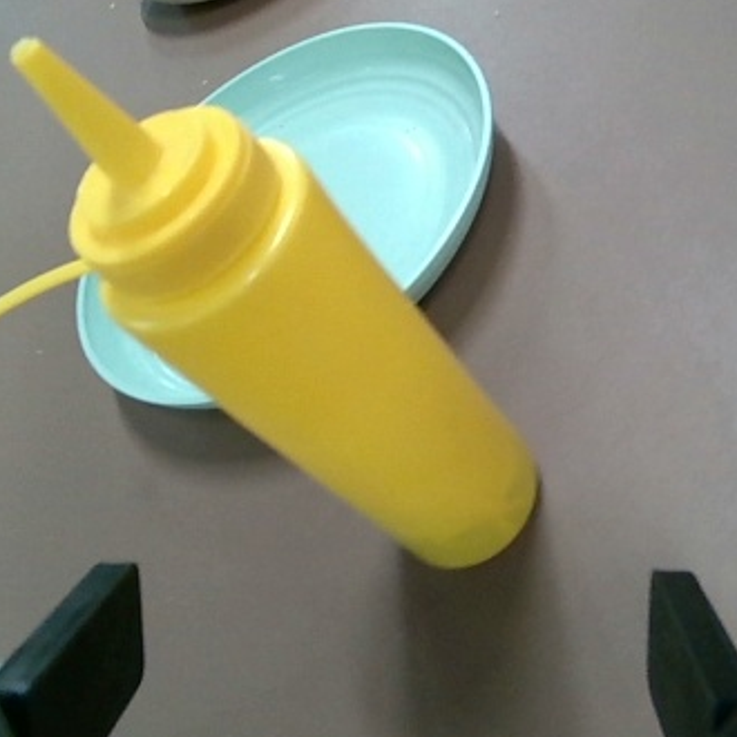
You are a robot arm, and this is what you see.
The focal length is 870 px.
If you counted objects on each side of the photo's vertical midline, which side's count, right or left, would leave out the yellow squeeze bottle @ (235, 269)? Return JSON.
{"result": "right"}
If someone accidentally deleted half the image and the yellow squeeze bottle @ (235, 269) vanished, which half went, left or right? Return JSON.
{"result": "left"}
